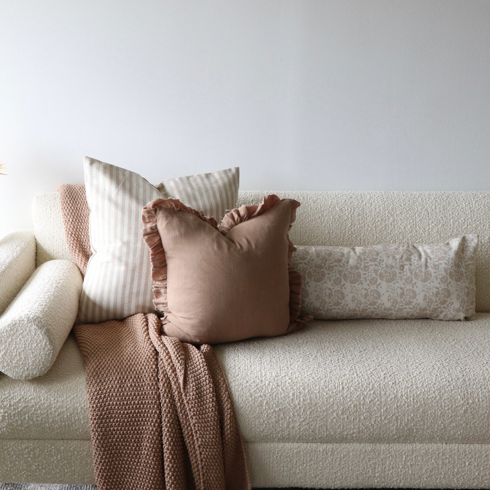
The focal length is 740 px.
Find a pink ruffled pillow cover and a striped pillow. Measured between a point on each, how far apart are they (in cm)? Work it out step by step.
Pink ruffled pillow cover: pixel (224, 271), depth ~ 233.2 cm
Striped pillow: pixel (124, 233), depth ~ 251.5 cm
Difference in the image plane ~ 36.7 cm
Depth difference = 251.5 - 233.2 = 18.3 cm
Distance = sqrt(difference in the image plane**2 + depth difference**2) = sqrt(36.7**2 + 18.3**2) = 41.0 cm
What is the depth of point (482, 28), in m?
2.89
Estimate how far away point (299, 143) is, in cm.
296.9
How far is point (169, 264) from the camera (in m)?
2.40
